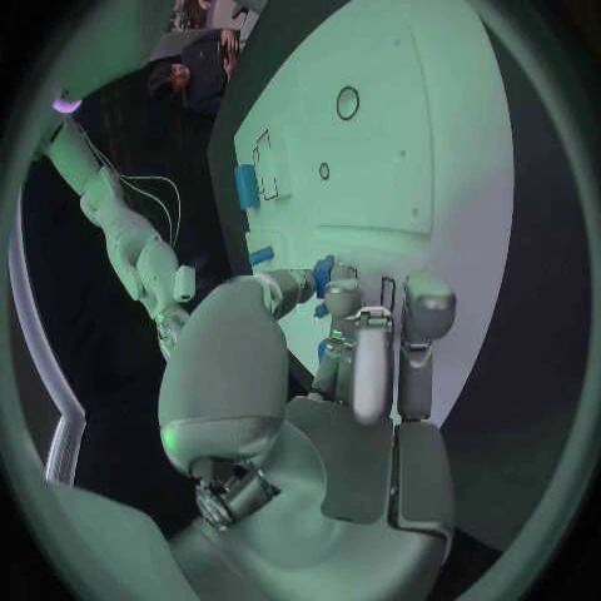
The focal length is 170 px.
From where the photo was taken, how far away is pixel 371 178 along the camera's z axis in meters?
0.10

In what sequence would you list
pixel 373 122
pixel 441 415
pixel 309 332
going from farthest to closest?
pixel 309 332, pixel 441 415, pixel 373 122

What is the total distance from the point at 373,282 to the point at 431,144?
0.09 m

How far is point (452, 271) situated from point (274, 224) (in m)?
0.23

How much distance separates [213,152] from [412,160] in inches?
22.47

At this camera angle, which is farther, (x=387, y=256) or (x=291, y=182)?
(x=291, y=182)

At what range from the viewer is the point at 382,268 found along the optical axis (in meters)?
0.12

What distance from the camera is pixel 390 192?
9.8 cm

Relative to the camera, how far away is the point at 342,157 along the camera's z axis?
0.12m

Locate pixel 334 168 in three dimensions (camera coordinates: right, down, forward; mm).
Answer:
(27, -90, 125)

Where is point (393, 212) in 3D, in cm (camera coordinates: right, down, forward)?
(6.2, -4.9, 10.1)

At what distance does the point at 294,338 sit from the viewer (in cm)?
33.4

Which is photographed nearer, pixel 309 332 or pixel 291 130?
pixel 291 130

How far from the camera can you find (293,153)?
159 mm

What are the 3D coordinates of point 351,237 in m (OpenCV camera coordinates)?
(0.042, -0.046, 0.143)

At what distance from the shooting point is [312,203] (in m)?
0.16

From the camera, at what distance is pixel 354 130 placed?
98mm

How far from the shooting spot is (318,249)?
0.601 feet

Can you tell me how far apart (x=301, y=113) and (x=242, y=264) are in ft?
1.35

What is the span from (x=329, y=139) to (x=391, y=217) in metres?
0.07

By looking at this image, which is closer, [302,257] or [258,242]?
[302,257]

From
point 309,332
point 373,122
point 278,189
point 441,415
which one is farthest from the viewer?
point 309,332
